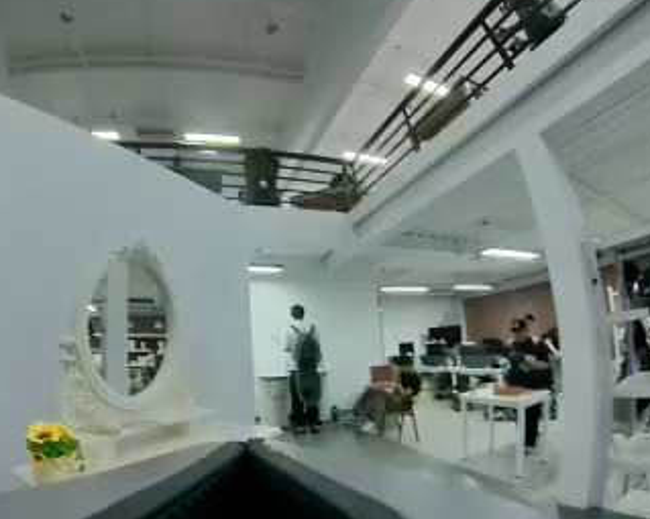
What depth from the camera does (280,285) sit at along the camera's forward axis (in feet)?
15.985

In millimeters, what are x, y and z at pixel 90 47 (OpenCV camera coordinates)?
(-3868, -3989, 3971)

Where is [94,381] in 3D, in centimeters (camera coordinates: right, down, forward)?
(-78.8, 42.4, 82.5)

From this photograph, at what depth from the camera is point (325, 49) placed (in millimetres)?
4956

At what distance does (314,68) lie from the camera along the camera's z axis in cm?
537.7

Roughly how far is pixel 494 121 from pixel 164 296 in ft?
8.297

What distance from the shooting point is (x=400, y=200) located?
3.317 m

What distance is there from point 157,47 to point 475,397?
7048mm

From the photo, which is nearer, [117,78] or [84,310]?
[84,310]

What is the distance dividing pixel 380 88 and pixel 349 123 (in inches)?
44.71

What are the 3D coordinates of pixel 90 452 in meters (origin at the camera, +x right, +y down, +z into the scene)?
(-0.680, 0.585, 0.642)

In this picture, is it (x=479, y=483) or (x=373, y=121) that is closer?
(x=479, y=483)

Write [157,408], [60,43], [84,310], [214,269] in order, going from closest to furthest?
[84,310] < [157,408] < [214,269] < [60,43]

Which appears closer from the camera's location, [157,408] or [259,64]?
[157,408]

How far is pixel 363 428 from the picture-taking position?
12.019ft

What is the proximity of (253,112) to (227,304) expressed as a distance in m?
5.962

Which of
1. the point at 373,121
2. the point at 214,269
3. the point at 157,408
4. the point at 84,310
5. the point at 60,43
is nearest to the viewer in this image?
the point at 84,310

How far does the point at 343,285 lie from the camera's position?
5.351m

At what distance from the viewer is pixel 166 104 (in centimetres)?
569.4

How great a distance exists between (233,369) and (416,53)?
21.150ft

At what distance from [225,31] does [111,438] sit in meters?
5.981

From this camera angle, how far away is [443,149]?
2633mm

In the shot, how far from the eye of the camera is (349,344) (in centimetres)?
510.5
